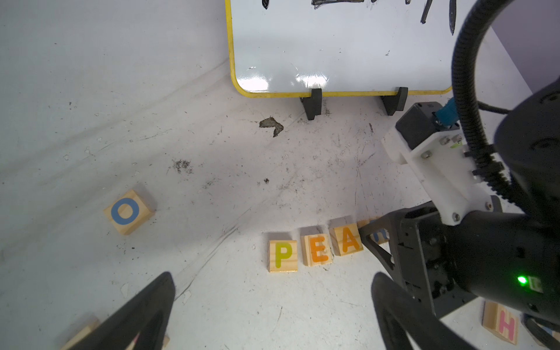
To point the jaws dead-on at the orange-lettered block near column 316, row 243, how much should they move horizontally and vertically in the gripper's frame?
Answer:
right by 4.5 cm; down by 7.6 cm
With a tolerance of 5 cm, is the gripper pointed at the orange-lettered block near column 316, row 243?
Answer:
no
